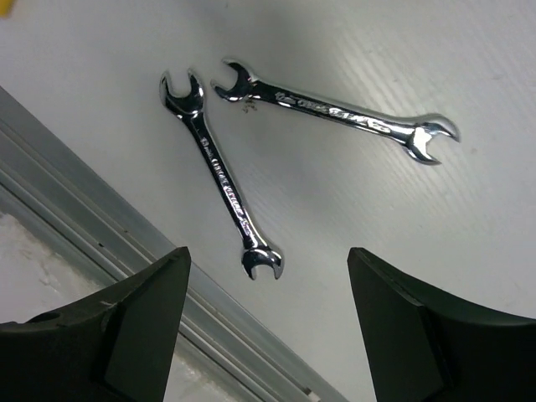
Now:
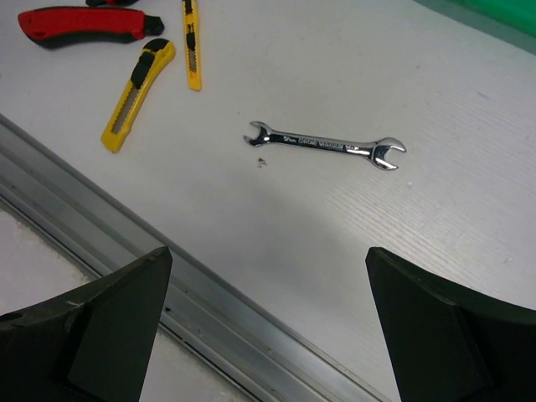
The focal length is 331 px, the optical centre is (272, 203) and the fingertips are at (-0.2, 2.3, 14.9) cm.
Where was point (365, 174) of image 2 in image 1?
[397, 164]
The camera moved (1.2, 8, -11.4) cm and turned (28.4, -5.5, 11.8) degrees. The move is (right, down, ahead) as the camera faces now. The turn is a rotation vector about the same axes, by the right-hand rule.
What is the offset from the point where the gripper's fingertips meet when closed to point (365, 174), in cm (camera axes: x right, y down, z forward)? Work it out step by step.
Same point in image 1: (397, 164)
Lens distortion: small
With the camera's turn undone = (397, 164) rotated by (-28.4, 5.5, -11.8) degrees = (449, 303)
Disparity in y = 303 - 174 = 129 px
Pixels from centre = 303 - 203 = 100 px
Depth = (focal length * move down - pixels from centre * move ahead) / disparity = (331 * 8 - 100 * (-11.4)) / 129 = (2648 - (-1140)) / 129 = 3788 / 129 = 29.4 cm
Right of the camera = (x - centre x) * depth / focal length = (365 - 272) * 29.4 / 331 = 8.3 cm
Down from the camera = (y - centre y) * depth / focal length = (174 - 203) * 29.4 / 331 = -2.6 cm
Offset = (right, down, depth) - fingertips = (8.3, -2.6, 29.4) - (-0.2, 2.3, 14.9) = (8.5, -4.9, 14.5) cm
Between the fingers? no
